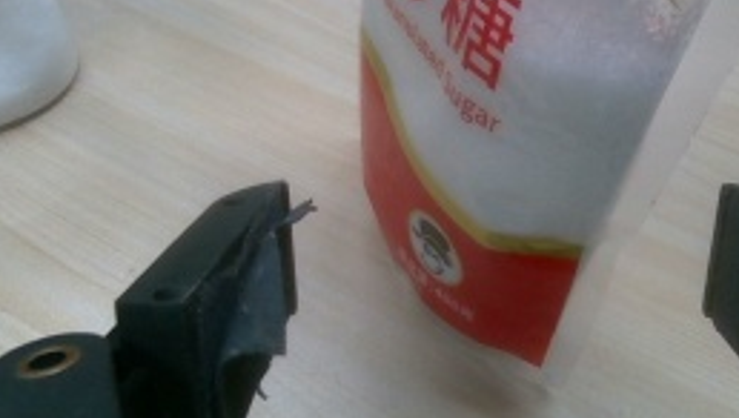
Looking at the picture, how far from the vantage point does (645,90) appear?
0.326ft

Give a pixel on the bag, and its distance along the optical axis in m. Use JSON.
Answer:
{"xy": [511, 78], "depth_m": 0.114}

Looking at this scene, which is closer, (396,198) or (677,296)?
(396,198)

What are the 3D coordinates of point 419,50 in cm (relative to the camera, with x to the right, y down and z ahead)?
(1.1, -3.5, 13.5)

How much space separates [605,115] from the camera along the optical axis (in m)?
0.106

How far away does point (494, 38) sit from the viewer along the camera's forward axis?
11.3cm

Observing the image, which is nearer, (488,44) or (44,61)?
(488,44)

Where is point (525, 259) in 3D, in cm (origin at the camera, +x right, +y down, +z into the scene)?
(3.6, 1.2, 14.1)

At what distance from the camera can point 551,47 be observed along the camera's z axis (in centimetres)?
10.4

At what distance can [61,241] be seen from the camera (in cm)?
21.7

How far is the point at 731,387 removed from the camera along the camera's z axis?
179 mm

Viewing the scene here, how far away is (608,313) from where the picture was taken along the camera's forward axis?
0.197 m

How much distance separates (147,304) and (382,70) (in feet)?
0.333

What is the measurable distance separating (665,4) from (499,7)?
0.030 meters

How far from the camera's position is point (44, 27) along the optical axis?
240 millimetres

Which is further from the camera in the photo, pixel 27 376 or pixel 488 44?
pixel 488 44

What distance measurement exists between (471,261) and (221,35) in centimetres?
19.4

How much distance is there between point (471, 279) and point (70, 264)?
0.131 meters
